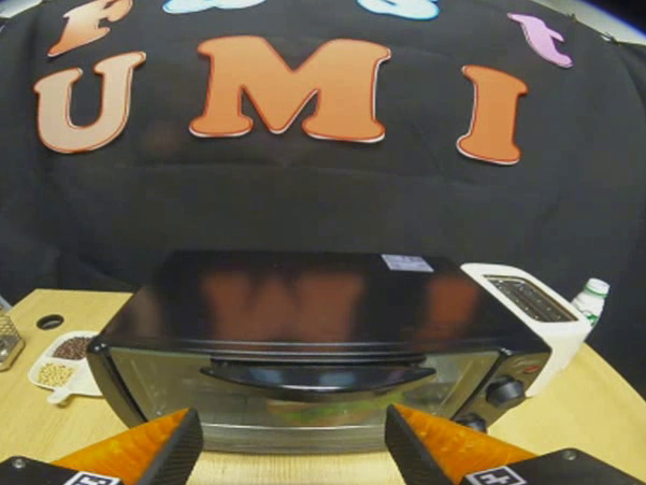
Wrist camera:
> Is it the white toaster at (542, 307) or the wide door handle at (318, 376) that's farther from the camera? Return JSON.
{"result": "white toaster"}
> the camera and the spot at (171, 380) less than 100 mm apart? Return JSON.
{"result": false}
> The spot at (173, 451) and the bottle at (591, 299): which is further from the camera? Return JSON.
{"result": "bottle at (591, 299)"}
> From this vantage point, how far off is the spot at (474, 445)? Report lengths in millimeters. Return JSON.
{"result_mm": 92}
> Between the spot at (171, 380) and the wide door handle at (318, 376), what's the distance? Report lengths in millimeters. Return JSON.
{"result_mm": 108}
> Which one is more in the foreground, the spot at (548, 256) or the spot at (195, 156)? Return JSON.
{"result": "spot at (195, 156)"}
